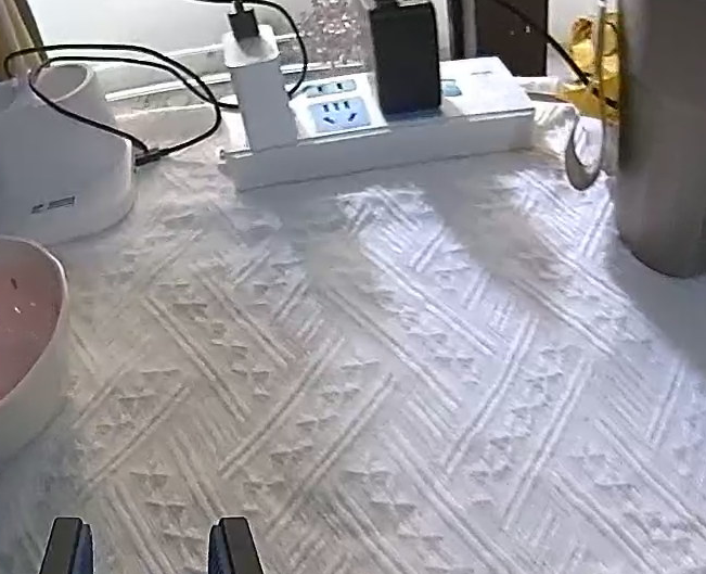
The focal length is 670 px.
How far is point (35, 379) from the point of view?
0.229 metres

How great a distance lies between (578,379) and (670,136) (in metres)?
0.114

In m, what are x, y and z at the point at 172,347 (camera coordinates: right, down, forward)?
(-0.084, 0.028, 0.303)

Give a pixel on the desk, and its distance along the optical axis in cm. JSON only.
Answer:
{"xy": [483, 411], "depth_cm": 27.1}

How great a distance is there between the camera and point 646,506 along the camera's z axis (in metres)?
0.237

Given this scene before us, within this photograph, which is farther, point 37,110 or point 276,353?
point 37,110

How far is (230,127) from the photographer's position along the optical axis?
0.383m

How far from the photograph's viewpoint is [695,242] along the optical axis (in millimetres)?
297

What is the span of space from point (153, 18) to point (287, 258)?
1660 millimetres

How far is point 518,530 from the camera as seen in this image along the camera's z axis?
0.770ft

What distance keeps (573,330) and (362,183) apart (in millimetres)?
145

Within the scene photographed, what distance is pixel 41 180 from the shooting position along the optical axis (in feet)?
1.203

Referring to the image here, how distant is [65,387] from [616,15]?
29.4cm

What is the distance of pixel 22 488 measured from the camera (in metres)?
0.250

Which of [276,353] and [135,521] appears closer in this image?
[135,521]

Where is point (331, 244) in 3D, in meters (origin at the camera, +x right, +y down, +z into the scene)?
(-0.011, -0.022, 0.344)

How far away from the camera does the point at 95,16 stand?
5.584 feet
